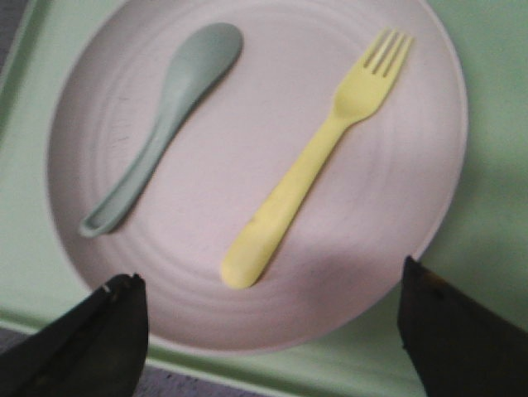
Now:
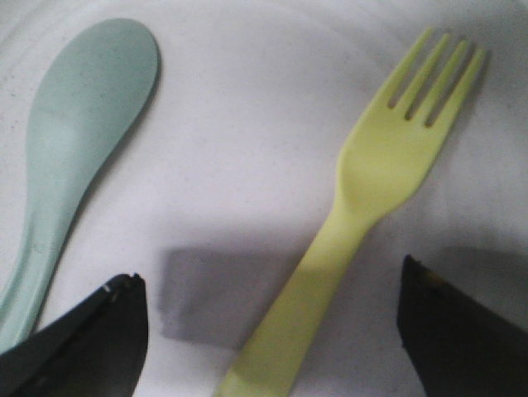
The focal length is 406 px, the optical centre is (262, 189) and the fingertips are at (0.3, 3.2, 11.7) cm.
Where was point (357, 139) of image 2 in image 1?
[344, 80]
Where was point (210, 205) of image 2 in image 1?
[259, 118]
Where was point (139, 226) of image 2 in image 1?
[217, 130]
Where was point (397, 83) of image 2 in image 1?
[368, 54]
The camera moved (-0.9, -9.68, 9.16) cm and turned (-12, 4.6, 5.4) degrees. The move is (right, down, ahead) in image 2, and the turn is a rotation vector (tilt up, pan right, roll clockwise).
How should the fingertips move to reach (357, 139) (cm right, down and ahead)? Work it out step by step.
Match in image 1: (344, 80)
Lens distortion: small
Corrected for the turn = (344, 80) rotated by (12, -4.6, -5.4) degrees = (300, -22)
Parallax in y = -22 - 139 = -161 px
Pixels from centre = -22 - 189 = -211 px
Depth = (focal length * move down - pixels from centre * move ahead) / parallax = (406 * (-9.68) - (-211) * 9.16) / (-161) = (-3930.08 - (-1932.76)) / (-161) = -1997.32 / (-161) = 12.4 cm
Right of the camera = (x - centre x) * depth / focal length = (357 - 262) * 12.4 / 406 = 2.9 cm
Down from the camera = (y - centre y) * depth / focal length = (139 - 189) * 12.4 / 406 = -1.5 cm
From the fingertips = (right, down, depth) - fingertips = (2.9, -1.5, 12.4) - (0.3, 3.2, 11.7) = (2.6, -4.7, 0.7) cm
Is that point where the fingertips would close? no
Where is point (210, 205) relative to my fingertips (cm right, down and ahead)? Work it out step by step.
Match in image 1: (259, 118)
Lens distortion: small
Corrected for the turn = (259, 118) rotated by (12, -4.6, -5.4) degrees = (214, 27)
Parallax in y = 27 - 205 = -178 px
Pixels from centre = 27 - 189 = -162 px
Depth = (focal length * move down - pixels from centre * move ahead) / parallax = (406 * (-9.68) - (-162) * 9.16) / (-178) = (-3930.08 - (-1483.92)) / (-178) = -2446.16 / (-178) = 13.7 cm
Right of the camera = (x - centre x) * depth / focal length = (210 - 262) * 13.7 / 406 = -1.8 cm
Down from the camera = (y - centre y) * depth / focal length = (205 - 189) * 13.7 / 406 = 0.5 cm
From the fingertips = (right, down, depth) - fingertips = (-1.8, 0.5, 13.7) - (0.3, 3.2, 11.7) = (-2.1, -2.7, 2.0) cm
Is that point where the fingertips would close? no
